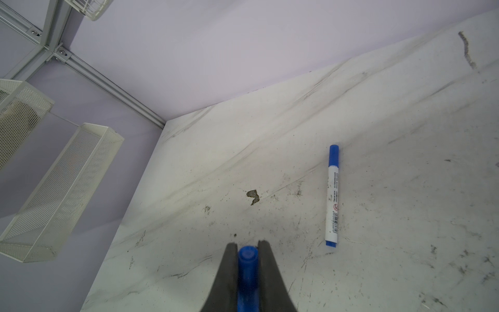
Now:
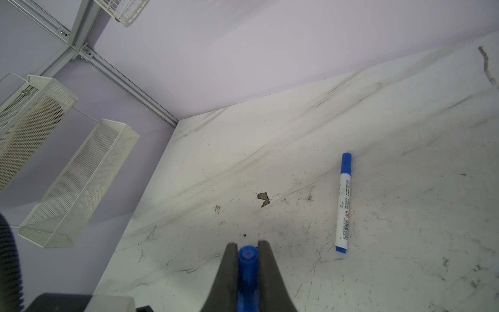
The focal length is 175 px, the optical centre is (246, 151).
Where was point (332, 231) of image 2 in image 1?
[322, 225]
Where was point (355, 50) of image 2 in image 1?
[339, 40]
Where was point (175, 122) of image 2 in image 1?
[162, 123]
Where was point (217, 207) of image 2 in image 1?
[207, 208]
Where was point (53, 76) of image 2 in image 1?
[25, 79]
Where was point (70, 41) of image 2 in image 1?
[43, 42]
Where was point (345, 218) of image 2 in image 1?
[334, 211]
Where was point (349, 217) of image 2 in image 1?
[338, 210]
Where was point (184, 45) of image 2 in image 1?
[165, 42]
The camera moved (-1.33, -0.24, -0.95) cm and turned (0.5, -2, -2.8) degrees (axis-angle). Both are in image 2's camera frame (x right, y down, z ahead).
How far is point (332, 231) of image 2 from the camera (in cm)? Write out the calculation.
Same point in image 1: (322, 225)
Lens distortion: small
Without the rotation = (322, 225) rotated by (-0.5, 2, 2.8) degrees = (326, 232)
Disparity in x = 326 - 332 = -6 px, too small to triangulate
Depth: about 25.2 cm
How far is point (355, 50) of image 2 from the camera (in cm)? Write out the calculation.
Same point in image 1: (339, 40)
Lens distortion: small, but non-square pixels can throw off triangulation
Depth: about 33.2 cm
